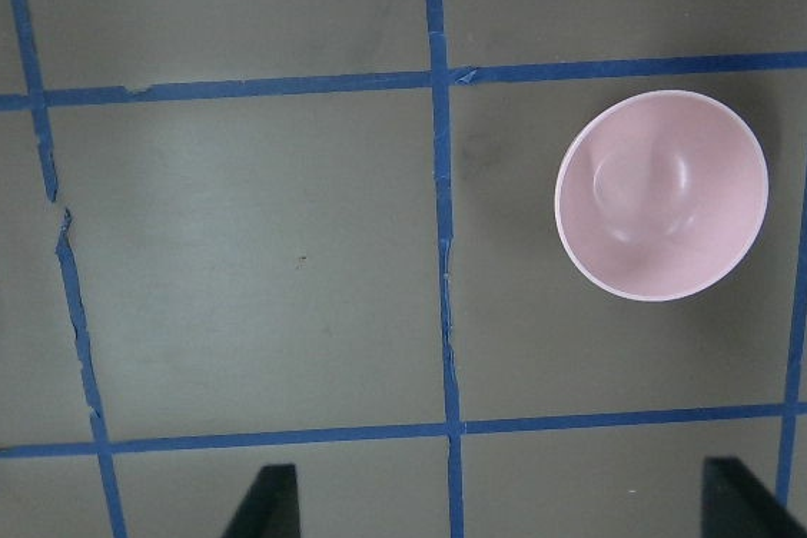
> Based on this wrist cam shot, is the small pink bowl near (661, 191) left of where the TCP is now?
No.
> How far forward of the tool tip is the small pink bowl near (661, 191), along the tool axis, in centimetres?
26.8 centimetres.
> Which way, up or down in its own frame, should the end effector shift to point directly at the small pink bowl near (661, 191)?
Up.
